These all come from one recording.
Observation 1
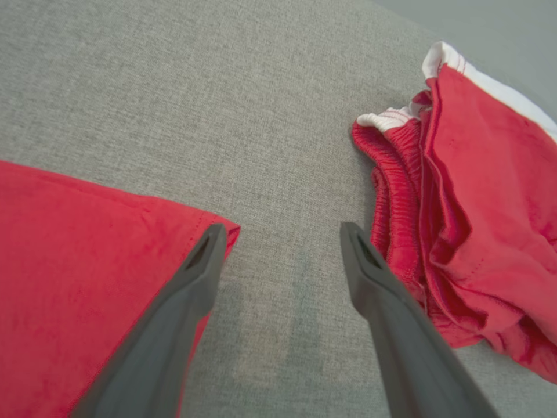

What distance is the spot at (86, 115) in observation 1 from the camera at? approx. 0.135 m
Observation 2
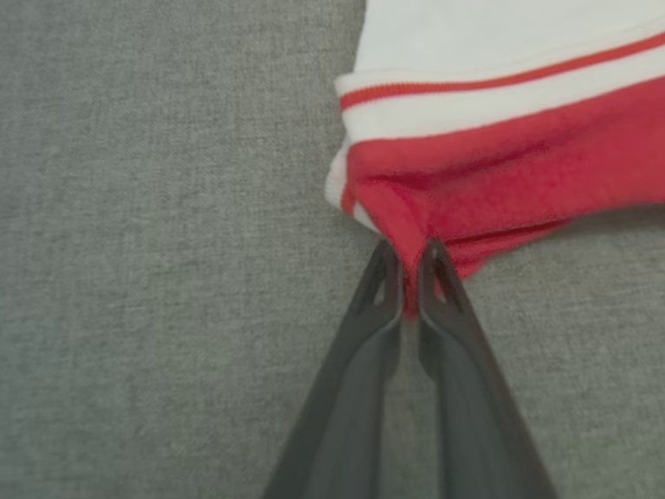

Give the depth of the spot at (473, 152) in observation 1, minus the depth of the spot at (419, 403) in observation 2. 0.047 m
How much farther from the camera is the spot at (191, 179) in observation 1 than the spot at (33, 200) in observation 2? 0.021 m
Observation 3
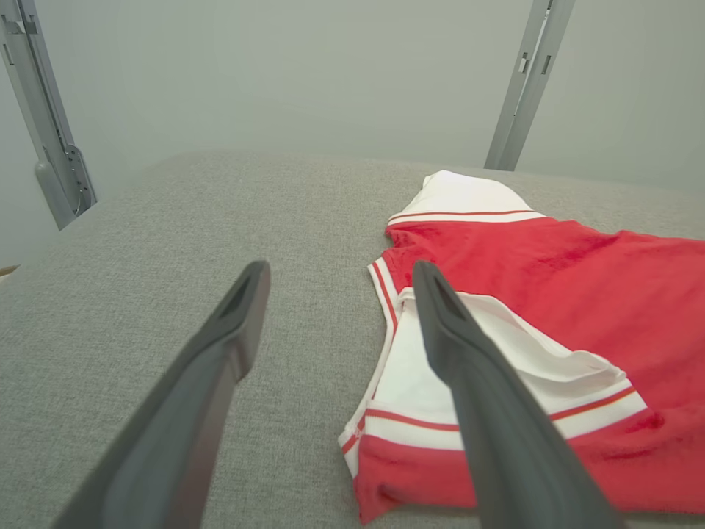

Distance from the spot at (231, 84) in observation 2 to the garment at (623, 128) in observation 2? approx. 0.110 m
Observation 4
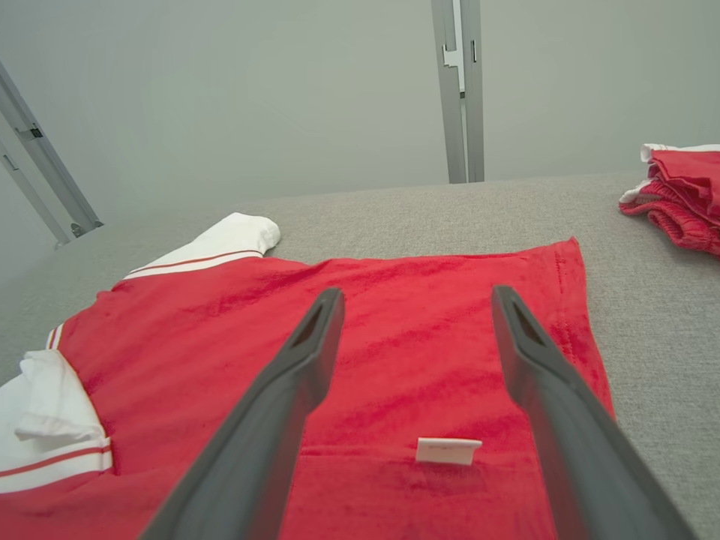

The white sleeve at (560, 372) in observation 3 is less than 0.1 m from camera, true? no
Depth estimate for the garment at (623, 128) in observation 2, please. approx. 0.099 m
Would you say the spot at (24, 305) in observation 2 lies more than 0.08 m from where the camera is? yes
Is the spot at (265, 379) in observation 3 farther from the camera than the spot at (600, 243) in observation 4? no
